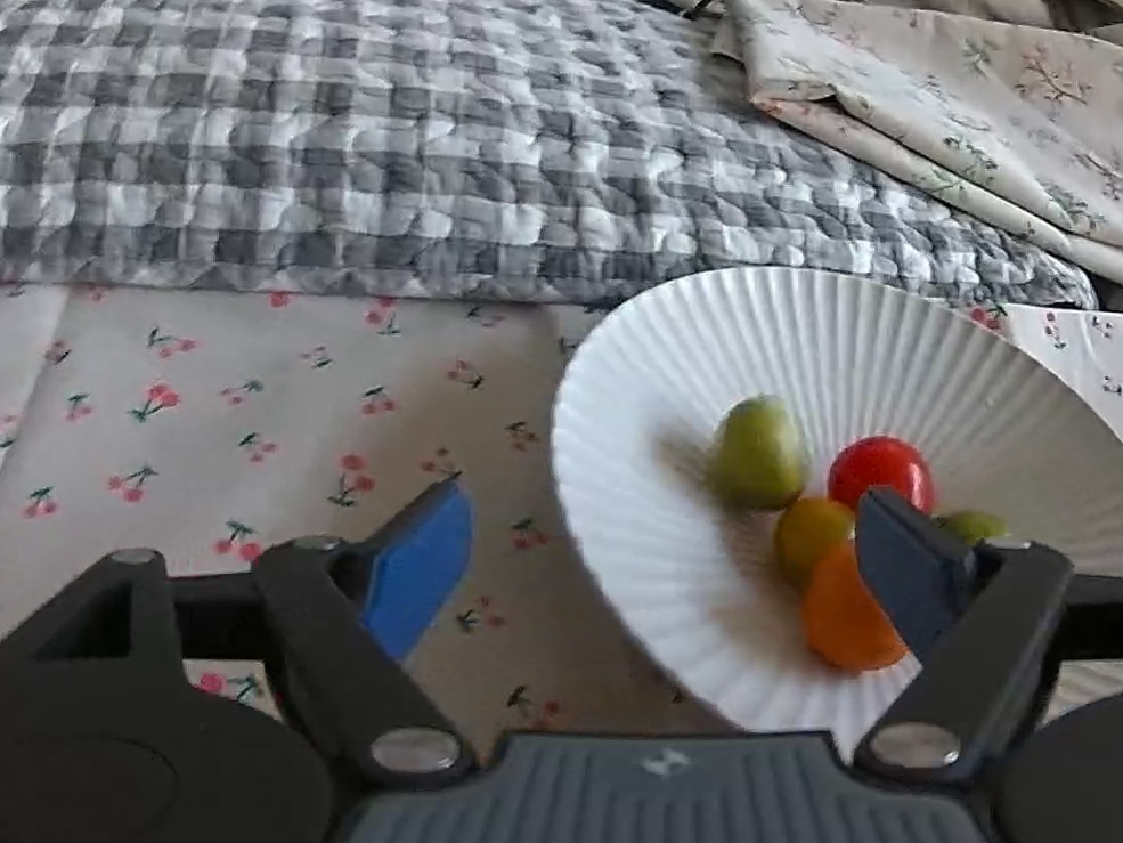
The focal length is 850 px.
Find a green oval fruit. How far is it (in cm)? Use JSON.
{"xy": [761, 458], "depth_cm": 25.7}
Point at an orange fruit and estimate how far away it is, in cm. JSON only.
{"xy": [848, 627], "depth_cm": 20.5}
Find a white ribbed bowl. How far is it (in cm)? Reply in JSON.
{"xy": [855, 354], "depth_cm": 32.1}
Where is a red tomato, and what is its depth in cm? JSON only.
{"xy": [868, 462], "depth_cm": 26.0}
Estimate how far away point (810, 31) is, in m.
0.524
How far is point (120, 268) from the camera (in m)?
0.270
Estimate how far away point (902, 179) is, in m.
0.415
